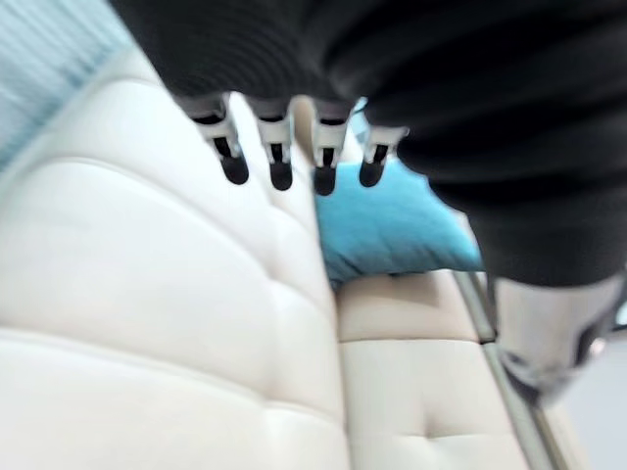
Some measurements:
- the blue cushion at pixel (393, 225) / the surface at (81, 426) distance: 24.4 inches.
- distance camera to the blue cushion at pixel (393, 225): 27.2 inches.
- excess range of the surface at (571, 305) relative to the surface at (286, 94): 1.2 inches.
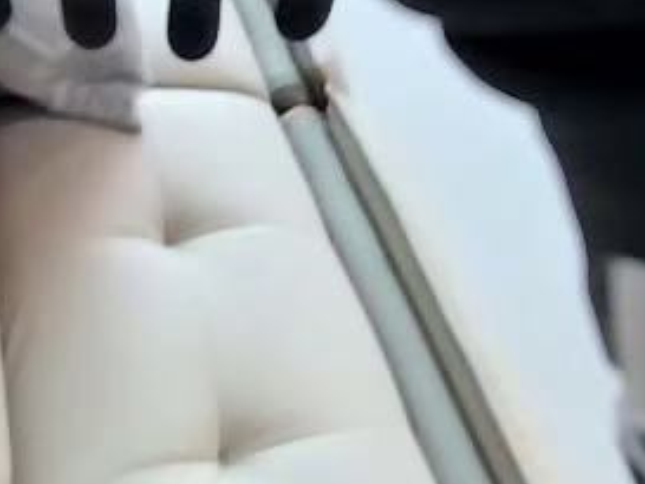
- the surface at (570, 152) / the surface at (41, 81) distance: 23.3 inches.
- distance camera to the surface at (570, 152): 4.1 inches.
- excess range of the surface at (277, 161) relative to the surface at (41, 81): 5.7 inches.
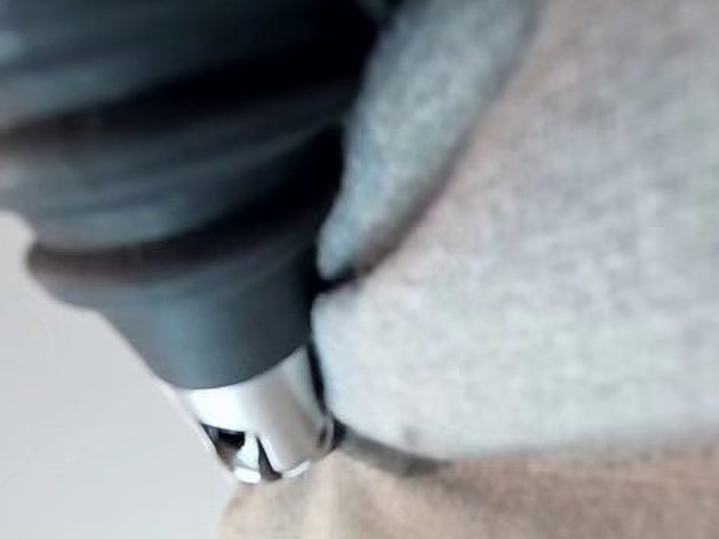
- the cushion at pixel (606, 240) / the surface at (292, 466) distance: 2.8 inches.
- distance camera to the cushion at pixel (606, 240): 2.2 inches.
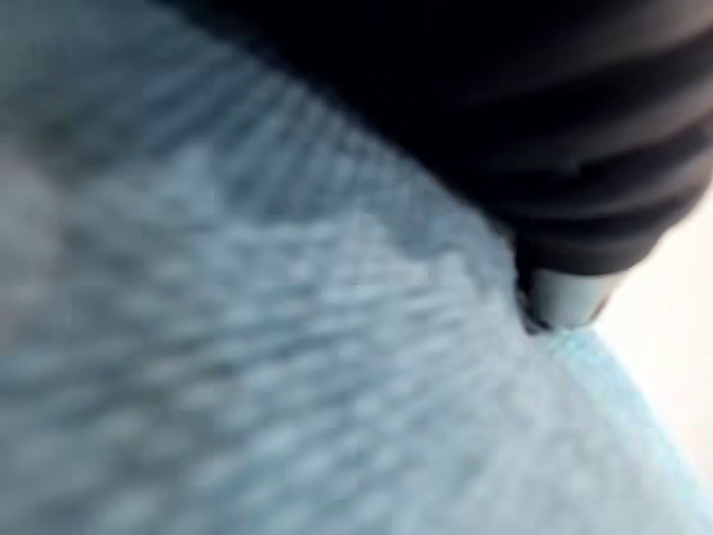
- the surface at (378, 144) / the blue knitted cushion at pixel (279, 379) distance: 1.8 inches.
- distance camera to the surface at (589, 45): 2.2 inches.
